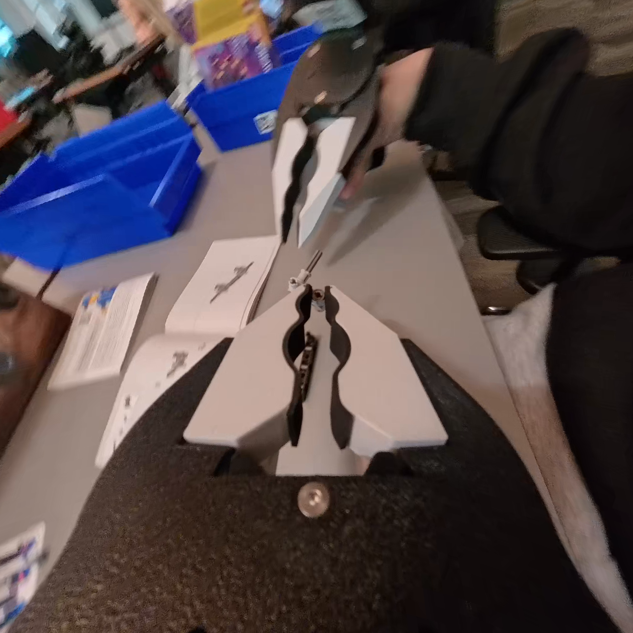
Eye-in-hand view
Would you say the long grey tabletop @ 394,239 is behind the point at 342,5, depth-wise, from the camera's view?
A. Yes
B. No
A
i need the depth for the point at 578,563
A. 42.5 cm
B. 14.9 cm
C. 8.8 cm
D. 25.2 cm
B
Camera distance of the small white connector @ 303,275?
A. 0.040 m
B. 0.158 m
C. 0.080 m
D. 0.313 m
B
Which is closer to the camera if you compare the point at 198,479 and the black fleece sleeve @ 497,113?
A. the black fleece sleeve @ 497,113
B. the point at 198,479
B
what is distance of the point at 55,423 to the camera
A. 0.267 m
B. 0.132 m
A
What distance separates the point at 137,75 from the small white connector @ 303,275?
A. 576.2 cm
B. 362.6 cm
B
